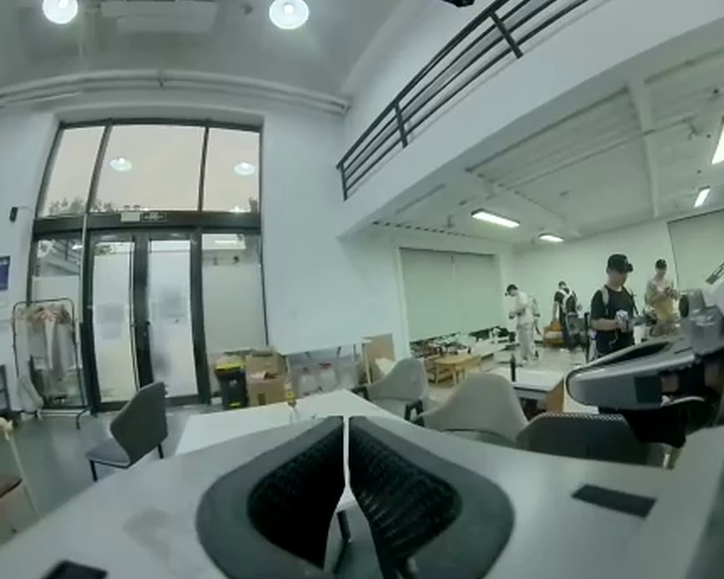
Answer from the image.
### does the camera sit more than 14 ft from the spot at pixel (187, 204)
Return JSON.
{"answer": false}

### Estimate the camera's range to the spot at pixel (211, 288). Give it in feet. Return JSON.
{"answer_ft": 10.3}

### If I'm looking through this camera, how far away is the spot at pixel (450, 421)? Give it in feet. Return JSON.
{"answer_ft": 3.5}

